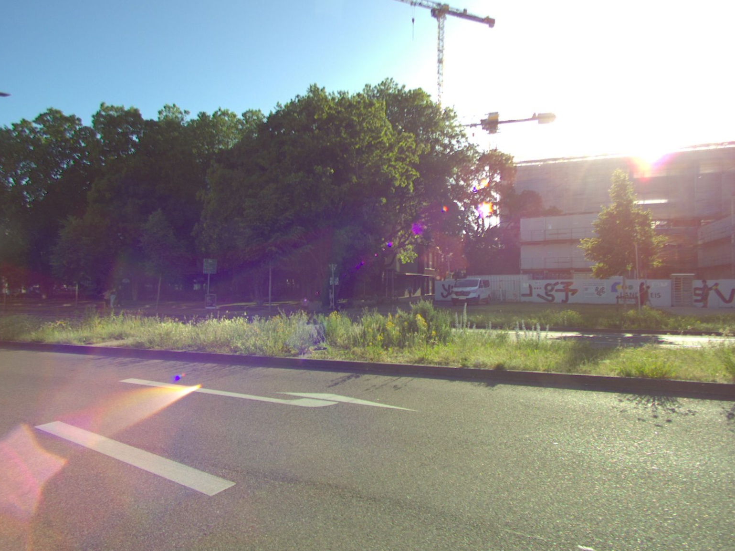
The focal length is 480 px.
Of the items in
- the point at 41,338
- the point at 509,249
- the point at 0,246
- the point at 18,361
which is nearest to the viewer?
the point at 18,361

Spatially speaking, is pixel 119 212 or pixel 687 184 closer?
pixel 119 212

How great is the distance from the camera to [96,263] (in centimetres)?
4011

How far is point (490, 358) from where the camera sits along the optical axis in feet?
24.7

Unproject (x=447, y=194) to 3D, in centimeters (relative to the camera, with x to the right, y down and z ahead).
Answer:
(802, -801, 4936)

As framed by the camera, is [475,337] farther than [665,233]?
No

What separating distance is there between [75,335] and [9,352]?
1.83 metres

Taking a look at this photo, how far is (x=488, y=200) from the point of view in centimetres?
5787

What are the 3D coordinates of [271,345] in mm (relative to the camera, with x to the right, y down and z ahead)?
(-2002, 1399, 9713)

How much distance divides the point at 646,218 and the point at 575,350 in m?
15.4

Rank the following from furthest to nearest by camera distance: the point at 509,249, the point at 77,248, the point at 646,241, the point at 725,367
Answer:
the point at 509,249 → the point at 77,248 → the point at 646,241 → the point at 725,367

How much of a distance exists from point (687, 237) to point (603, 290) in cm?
4049

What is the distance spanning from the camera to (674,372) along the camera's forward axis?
641 centimetres

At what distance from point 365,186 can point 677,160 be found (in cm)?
5947

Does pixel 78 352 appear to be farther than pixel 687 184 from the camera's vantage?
No

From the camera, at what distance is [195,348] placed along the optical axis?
391 inches

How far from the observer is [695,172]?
70.7 meters

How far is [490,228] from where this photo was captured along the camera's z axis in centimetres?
5429

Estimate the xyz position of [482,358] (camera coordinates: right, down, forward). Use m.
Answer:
(1.83, 1.31, 7.87)

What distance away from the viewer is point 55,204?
47.7m

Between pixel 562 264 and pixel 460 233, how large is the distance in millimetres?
10846

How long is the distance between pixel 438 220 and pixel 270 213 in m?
24.0

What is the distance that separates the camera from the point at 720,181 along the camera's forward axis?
69861 millimetres
